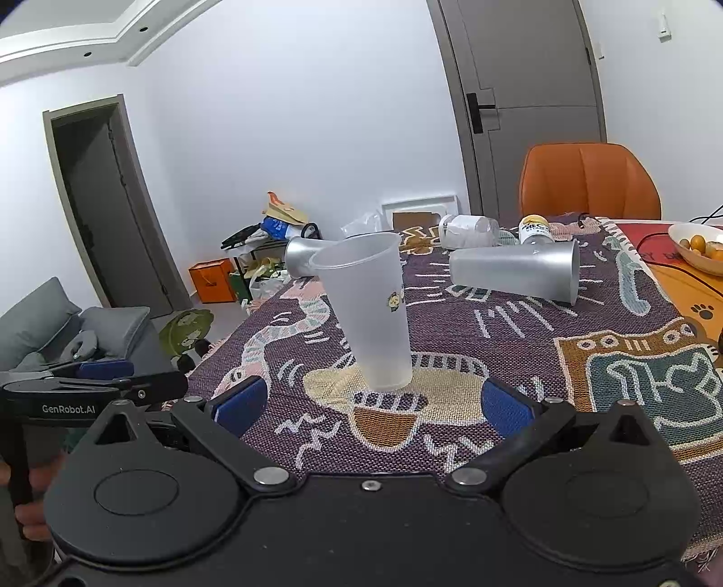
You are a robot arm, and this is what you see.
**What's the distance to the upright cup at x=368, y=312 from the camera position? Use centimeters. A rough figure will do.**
29 cm from the camera.

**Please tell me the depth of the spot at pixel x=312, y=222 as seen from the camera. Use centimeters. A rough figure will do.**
The depth is 219 cm.

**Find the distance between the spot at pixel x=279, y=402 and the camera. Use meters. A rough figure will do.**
Depth: 0.36 m.

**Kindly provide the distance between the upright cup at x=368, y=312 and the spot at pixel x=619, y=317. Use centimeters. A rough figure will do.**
Looks like 32 cm.

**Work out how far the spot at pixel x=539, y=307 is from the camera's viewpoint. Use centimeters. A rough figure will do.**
40 cm from the camera.

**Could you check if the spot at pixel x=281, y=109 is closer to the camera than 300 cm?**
yes

